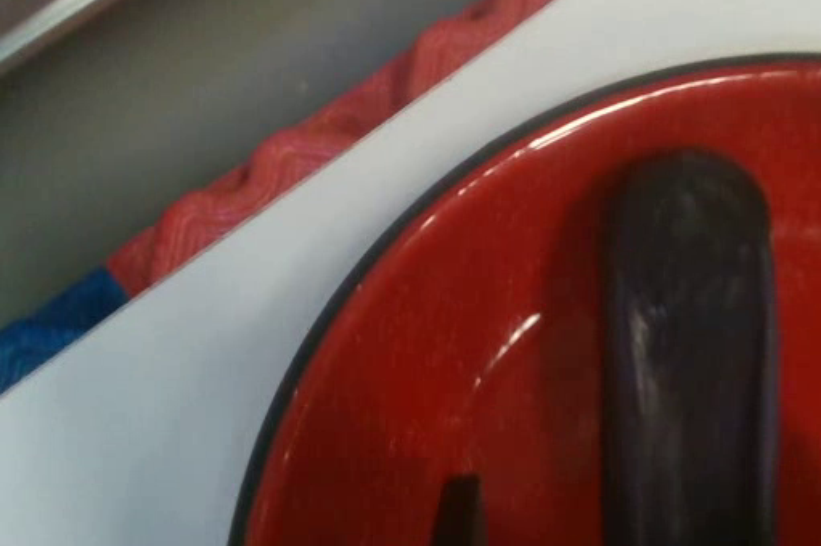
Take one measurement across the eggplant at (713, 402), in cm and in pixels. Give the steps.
True span ≈ 3.8 cm
Edge pixels: (603, 402), (776, 402)
Span in the image = 776 − 603 = 173 px
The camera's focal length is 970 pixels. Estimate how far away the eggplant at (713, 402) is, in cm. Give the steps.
Depth = focal length × true span / span in the image = 970 × 3.8 / 173 = 21.3 cm
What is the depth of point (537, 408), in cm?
23.4
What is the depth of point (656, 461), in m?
0.208
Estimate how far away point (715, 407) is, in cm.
21.0
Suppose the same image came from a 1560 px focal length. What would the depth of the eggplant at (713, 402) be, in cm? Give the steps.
Depth = focal length × true span / span in the image = 1560 × 3.8 / 173 = 34.3 cm
